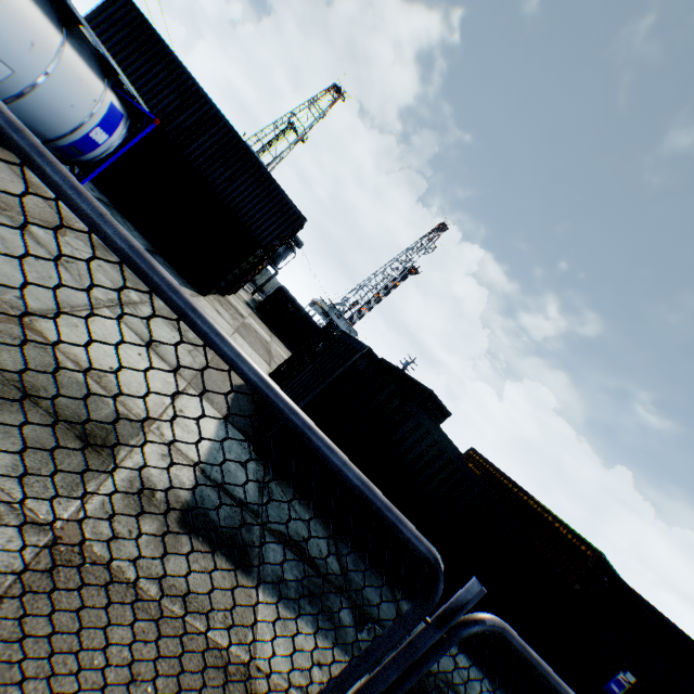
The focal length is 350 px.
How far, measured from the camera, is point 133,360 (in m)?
5.38

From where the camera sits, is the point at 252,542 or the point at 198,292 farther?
the point at 198,292

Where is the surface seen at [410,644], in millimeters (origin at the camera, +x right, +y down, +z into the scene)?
(260, 1221, 1424)

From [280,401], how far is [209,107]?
799 inches

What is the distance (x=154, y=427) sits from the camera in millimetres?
4535

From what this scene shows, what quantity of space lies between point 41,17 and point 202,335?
8.53m

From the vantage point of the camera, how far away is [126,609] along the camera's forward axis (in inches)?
101

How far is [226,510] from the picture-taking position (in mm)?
4516

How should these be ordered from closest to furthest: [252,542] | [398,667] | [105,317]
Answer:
[105,317]
[398,667]
[252,542]

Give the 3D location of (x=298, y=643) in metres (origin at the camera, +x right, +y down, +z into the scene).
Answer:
(-0.53, 3.27, 3.82)

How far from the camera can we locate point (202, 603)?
3.16 m

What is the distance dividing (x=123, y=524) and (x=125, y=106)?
1037 centimetres

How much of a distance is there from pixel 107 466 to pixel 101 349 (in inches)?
83.7

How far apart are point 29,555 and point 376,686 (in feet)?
7.87

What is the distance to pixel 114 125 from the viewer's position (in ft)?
28.8

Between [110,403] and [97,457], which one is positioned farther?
[110,403]

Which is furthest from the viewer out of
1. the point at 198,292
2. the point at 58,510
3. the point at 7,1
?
the point at 198,292

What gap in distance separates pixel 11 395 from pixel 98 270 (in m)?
4.61

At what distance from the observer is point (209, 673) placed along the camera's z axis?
273cm

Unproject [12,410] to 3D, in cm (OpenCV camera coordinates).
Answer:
(-288, 55, 298)

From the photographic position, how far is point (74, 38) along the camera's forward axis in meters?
6.61

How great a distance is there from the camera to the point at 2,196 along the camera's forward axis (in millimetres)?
5734

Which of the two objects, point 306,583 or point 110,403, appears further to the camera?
point 306,583
